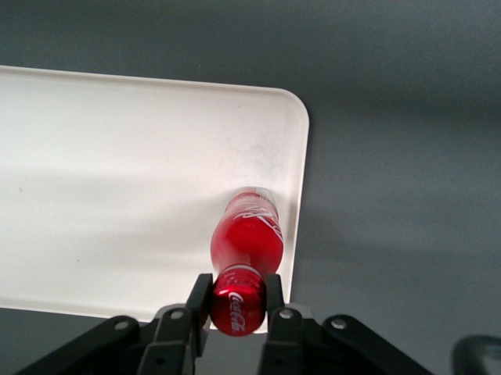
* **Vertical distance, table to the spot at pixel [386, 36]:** 0.0 cm
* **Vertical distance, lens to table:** 31.9 cm
